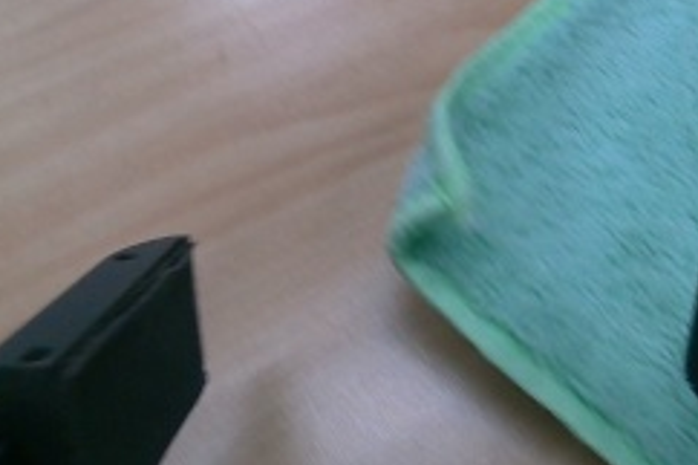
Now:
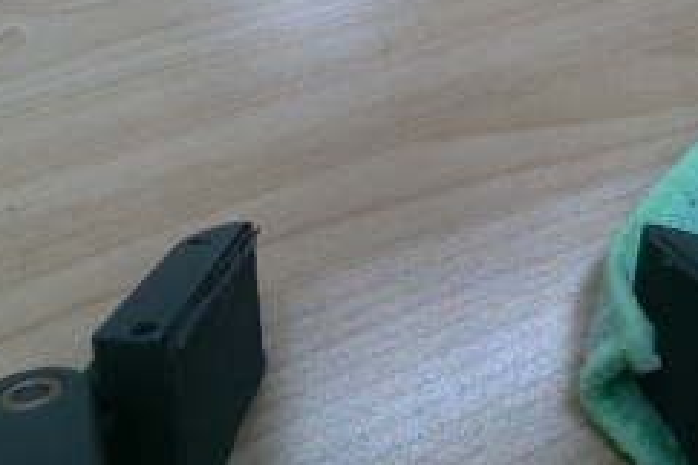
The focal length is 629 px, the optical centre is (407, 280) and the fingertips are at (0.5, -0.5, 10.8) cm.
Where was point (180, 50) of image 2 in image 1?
[49, 82]
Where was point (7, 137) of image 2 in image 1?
out of view
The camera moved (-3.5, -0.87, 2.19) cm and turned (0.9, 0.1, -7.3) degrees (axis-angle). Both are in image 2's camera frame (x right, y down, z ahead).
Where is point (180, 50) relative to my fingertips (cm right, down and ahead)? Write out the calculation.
Same point in image 1: (49, 82)
Lens distortion: small
With the camera's turn undone = (49, 82) rotated by (-0.9, -0.1, 7.3) degrees = (77, 49)
Parallax in x = 77 - 180 = -103 px
Pixels from centre = 77 - 407 = -330 px
Depth = (focal length × move right - pixels from centre × move ahead) / parallax = (629 × (-3.5) - (-330) × 2.19) / (-103) = (-2201.5 - (-722.7)) / (-103) = -1478.8 / (-103) = 14.4 cm
Right of the camera = (x - centre x) × depth / focal length = (180 - 407) × 14.4 / 629 = -5.2 cm
Down from the camera = (y - centre y) × depth / focal length = (50 - 280) × 14.4 / 629 = -5.3 cm
From the fingertips = (right, down, depth) - fingertips = (-5.2, -5.3, 14.4) - (0.5, -0.5, 10.8) = (-5.7, -4.8, 3.6) cm
Between the fingers? no
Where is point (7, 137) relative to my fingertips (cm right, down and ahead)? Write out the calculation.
Same point in image 1: out of view, so can't triangulate
Depth ≈ 12.5 cm
Right of the camera = (x - centre x) × depth / focal length = (7 - 407) × 12.5 / 629 = -7.9 cm
Down from the camera = (y - centre y) × depth / focal length = (137 - 280) × 12.5 / 629 = -2.8 cm
From the fingertips = (right, down, depth) - fingertips = (-7.9, -2.8, 12.5) - (0.5, -0.5, 10.8) = (-8.4, -2.3, 1.7) cm
Between the fingers? no
